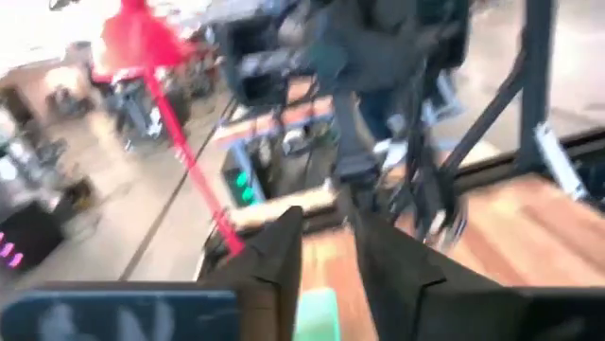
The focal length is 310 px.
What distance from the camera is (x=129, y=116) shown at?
5265mm

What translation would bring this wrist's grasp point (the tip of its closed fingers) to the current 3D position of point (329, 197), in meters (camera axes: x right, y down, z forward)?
(0.053, 0.042, 0.679)

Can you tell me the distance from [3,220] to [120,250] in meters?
1.086

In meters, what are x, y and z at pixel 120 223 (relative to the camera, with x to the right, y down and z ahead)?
(-1.951, 0.523, 3.214)

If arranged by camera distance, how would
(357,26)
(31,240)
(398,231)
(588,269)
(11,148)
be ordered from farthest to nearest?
(11,148), (31,240), (588,269), (357,26), (398,231)

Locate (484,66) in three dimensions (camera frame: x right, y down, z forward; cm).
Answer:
(216.7, -128.6, 365.9)

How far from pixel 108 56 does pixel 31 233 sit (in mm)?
3537

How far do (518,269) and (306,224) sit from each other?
1.340ft

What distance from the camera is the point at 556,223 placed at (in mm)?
533

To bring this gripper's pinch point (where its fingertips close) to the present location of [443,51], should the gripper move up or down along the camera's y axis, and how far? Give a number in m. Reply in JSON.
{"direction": "up", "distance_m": 0.118}

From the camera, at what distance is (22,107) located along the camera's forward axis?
415.6cm

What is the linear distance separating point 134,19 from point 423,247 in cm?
41.2

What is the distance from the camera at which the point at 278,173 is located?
2.639 meters

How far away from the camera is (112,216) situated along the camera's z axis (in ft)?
11.185

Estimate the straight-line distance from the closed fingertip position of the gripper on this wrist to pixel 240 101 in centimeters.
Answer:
13.6

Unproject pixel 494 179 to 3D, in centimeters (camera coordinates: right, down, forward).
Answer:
(42.2, 1.3, 67.4)

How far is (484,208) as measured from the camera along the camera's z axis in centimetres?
61.4

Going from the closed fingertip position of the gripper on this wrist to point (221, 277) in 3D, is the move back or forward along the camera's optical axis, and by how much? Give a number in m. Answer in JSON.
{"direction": "back", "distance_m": 0.048}

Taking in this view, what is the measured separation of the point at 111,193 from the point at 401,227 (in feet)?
14.598

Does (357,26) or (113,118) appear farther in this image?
(113,118)

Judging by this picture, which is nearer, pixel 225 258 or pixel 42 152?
pixel 225 258

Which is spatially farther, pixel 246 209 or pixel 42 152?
pixel 42 152

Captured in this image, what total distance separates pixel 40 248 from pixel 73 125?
8.676ft

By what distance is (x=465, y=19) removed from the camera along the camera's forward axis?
23.3cm

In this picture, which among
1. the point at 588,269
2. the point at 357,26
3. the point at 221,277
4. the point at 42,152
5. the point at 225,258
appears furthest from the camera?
the point at 42,152

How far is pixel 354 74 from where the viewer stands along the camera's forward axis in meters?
0.206

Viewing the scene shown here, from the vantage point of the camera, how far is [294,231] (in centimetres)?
8.5
